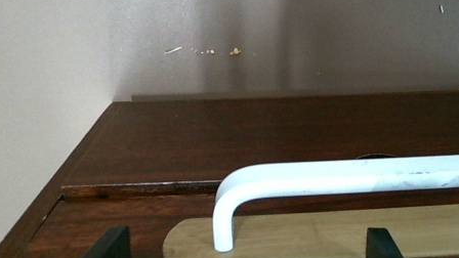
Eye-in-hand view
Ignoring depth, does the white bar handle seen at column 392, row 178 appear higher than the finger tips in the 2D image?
Yes.
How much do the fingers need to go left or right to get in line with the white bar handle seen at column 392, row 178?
Best guess: 55 mm to the right.
